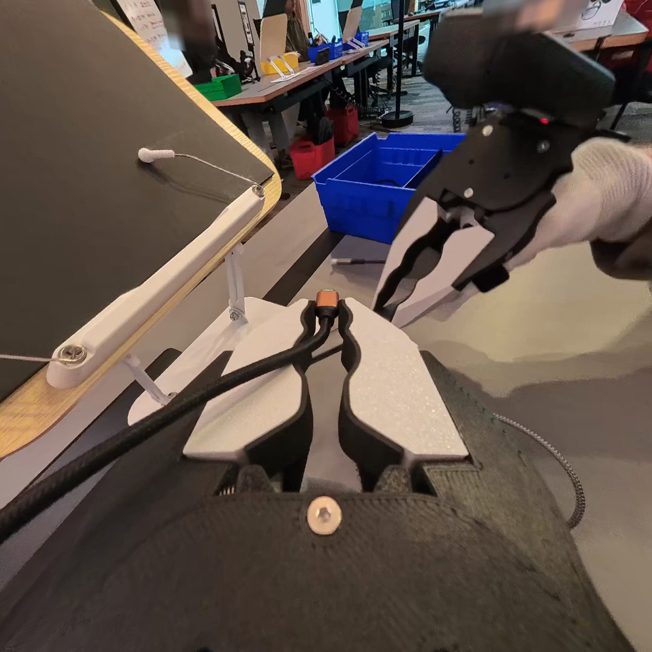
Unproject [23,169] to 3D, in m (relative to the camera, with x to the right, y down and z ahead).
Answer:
(-0.193, -0.100, 0.175)

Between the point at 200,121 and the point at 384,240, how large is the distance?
0.302 metres

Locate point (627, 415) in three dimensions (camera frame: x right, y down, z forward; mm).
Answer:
(268, 79, 243)

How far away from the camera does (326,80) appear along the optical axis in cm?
234.6

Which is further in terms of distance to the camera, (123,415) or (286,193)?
(286,193)

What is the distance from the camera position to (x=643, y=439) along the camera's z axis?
0.752ft

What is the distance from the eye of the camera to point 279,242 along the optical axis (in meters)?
0.529

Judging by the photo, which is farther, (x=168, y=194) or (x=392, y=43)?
(x=392, y=43)

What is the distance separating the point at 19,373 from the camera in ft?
0.468

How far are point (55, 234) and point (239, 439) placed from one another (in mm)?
200

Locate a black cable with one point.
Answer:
[141, 427]

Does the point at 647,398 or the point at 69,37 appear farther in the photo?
the point at 647,398

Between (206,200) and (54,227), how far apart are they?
104mm

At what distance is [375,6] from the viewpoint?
15.162 feet

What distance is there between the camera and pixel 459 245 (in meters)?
0.189

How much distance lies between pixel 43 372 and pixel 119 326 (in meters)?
0.045

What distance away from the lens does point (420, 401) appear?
7.5 centimetres

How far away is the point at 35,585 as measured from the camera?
0.231m
